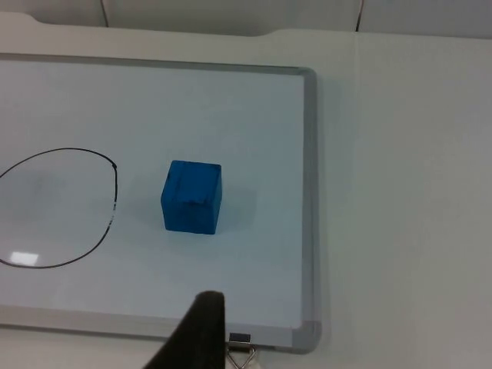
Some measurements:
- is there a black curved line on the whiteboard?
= Yes, on the left side
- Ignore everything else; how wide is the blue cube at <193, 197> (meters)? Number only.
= 0.058
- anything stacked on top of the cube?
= No, the top of the cube is clear.
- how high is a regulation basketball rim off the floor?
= A regulation basketball rim is 10 feet, about 3.05 m, above the floor.
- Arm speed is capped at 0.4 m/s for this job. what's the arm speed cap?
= 0.4 m/s
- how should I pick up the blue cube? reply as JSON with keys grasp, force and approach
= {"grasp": "pinch two opposite side faces", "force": "light to moderate", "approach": "from above"}
